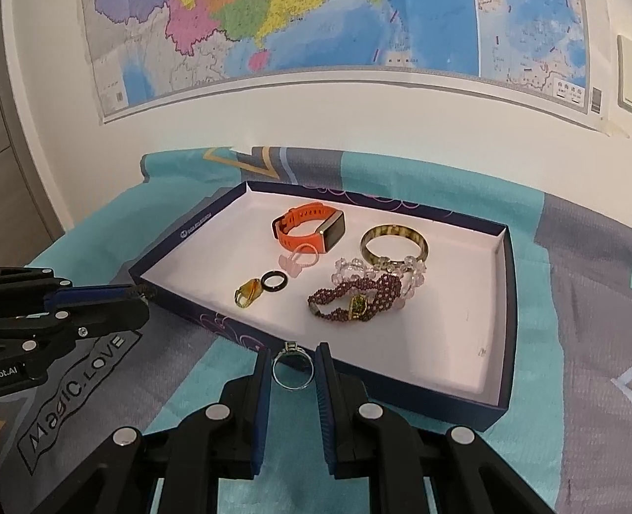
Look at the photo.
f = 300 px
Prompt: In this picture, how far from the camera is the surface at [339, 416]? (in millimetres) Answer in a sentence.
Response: The range from the camera to the surface at [339, 416] is 76 millimetres.

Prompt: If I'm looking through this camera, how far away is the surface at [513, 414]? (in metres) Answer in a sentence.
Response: The surface at [513, 414] has a depth from the camera of 0.138 metres.

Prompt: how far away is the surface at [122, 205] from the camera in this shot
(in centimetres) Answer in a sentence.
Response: The surface at [122, 205] is at a depth of 43.4 centimetres.

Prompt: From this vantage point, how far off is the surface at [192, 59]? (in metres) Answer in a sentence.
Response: Along the camera's viewing axis, the surface at [192, 59] is 0.380 metres out.

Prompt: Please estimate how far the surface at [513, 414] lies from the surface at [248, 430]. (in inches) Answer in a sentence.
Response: A straight line from the surface at [513, 414] to the surface at [248, 430] would be 6.5 inches long.

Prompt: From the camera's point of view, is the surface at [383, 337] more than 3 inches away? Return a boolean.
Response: true

